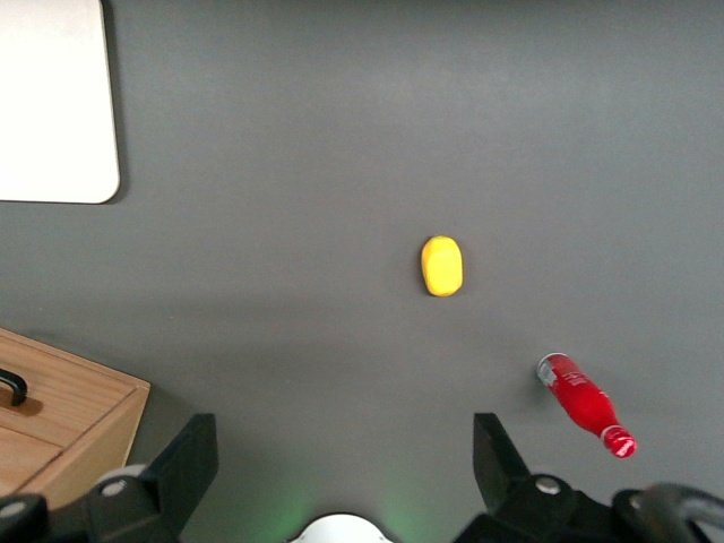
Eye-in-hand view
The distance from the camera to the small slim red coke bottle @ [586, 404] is 50.6 cm.
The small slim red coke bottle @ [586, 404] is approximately 5.1 cm in width.
